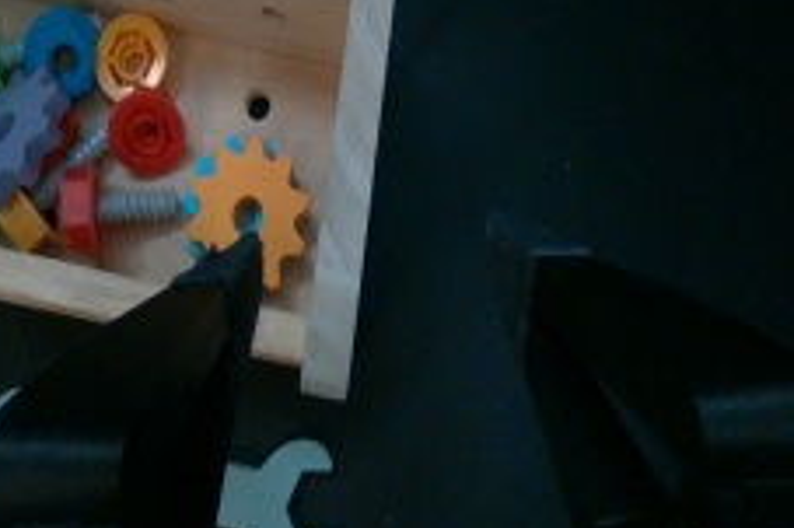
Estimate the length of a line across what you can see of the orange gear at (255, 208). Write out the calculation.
Actual size: about 4.9 cm
Edge pixels: (203, 176), (298, 234)
Apparent size = sqrt((298 - 203)^2 + (234 - 176)^2) = 111 px
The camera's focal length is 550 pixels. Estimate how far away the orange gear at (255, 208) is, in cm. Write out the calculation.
Depth = focal length * actual size / apparent size = 550 * 4.9 / 111 = 24.3 cm
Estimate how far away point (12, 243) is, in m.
0.247
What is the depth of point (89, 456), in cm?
7.0
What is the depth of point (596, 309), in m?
0.095
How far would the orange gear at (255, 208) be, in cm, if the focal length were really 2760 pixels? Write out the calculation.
Depth = focal length * actual size / apparent size = 2760 * 4.9 / 111 = 121.8 cm
